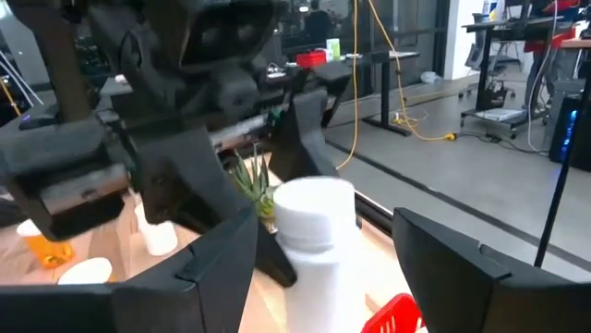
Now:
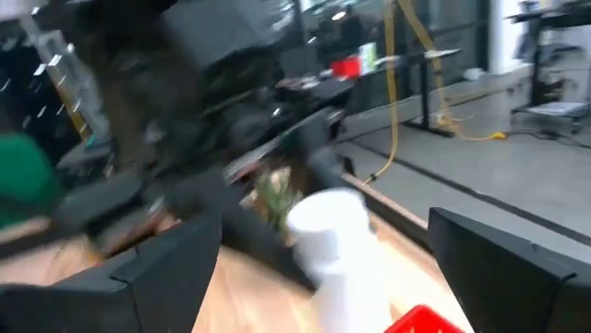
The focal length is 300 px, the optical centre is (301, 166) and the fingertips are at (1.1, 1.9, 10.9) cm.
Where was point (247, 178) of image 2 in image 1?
[226, 154]
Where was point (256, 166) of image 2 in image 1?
[238, 142]
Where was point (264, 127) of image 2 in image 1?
[254, 98]
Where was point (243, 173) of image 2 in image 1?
[224, 147]
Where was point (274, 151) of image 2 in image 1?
[262, 128]
